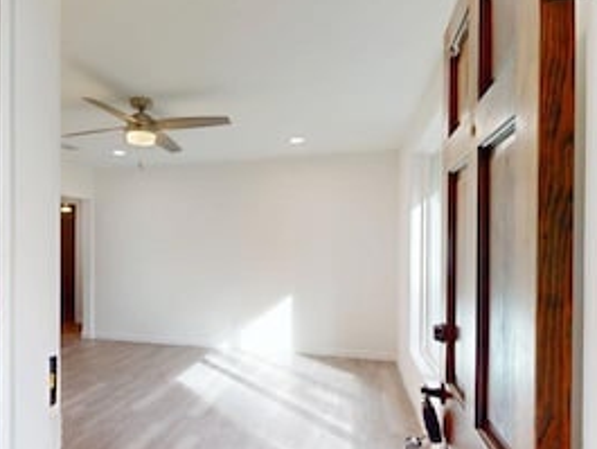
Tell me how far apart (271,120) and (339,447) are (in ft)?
9.20

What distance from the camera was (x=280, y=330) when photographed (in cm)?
641

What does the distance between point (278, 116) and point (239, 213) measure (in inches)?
89.3

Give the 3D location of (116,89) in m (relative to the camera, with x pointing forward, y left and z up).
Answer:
(3.53, 1.39, 1.00)

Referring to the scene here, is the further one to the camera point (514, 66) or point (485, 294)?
point (485, 294)

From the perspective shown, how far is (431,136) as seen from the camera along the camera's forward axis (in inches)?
174

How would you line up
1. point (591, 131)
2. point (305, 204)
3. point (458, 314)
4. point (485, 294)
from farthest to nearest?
point (305, 204) → point (458, 314) → point (485, 294) → point (591, 131)

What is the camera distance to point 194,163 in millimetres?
6558

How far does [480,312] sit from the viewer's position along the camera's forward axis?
1.15 metres

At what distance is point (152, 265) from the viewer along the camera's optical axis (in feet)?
22.0

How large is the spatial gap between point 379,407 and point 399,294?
6.03ft

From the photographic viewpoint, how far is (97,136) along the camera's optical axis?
16.1 ft

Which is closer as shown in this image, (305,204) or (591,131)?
(591,131)

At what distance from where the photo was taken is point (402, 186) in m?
5.90

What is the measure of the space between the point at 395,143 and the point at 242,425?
354 cm

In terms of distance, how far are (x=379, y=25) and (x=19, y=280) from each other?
244 cm

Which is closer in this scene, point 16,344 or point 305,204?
point 16,344

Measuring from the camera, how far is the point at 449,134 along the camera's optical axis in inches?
61.8

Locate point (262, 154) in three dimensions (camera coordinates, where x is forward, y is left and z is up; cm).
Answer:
(622, 54, 85)

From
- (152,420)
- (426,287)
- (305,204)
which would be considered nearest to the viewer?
(152,420)

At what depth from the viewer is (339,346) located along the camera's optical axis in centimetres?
630

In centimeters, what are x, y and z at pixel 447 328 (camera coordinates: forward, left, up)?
(145, -38, -29)

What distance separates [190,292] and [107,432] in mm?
3277
